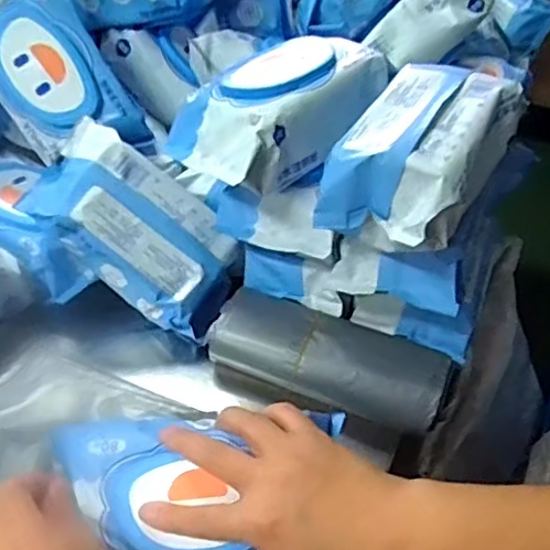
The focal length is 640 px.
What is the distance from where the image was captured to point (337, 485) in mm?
358

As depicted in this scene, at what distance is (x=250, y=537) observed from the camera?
1.165 feet

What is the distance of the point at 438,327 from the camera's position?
0.569 m

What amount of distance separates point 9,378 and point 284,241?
27.0 cm

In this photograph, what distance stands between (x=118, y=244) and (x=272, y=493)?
27.9 cm

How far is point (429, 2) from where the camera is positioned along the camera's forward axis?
665mm

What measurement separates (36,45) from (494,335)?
2.253ft

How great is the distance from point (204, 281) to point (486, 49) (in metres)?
0.505

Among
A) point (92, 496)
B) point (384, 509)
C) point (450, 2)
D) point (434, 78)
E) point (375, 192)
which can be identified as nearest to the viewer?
point (384, 509)

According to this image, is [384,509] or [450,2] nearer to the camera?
[384,509]

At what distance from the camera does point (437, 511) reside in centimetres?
34.4

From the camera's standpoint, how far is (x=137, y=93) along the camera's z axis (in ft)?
2.246

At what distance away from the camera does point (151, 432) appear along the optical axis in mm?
423

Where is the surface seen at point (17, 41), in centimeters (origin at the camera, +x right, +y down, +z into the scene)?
(-22.6, -20.3, 59.0)

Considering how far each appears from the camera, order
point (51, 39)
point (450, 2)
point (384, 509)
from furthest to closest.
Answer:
point (450, 2) → point (51, 39) → point (384, 509)

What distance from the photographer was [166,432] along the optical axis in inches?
16.31

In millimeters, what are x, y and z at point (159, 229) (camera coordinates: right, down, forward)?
(-101, -38, 572)

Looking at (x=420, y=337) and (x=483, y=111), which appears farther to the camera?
(x=420, y=337)

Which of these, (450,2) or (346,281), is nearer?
(346,281)

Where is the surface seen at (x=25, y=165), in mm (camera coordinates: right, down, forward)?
(-252, -109, 670)

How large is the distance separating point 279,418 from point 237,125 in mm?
233

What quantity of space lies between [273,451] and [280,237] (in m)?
0.219

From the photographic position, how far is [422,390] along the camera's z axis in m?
0.512
